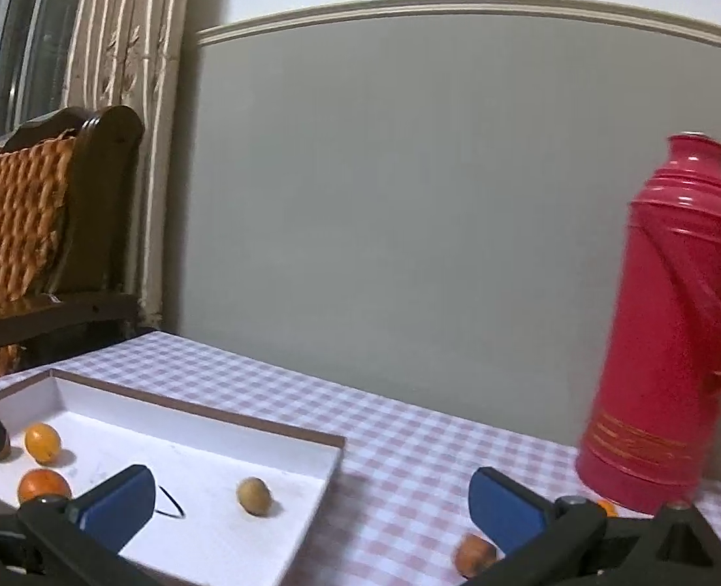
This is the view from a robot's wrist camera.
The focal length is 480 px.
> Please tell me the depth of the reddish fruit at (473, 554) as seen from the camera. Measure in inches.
11.2 inches.
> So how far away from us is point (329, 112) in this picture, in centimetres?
67.9 centimetres.
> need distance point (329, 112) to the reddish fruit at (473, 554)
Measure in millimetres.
601 millimetres.
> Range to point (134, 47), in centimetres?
76.3 centimetres.
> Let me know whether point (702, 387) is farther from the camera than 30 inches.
No.
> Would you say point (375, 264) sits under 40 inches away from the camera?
Yes.
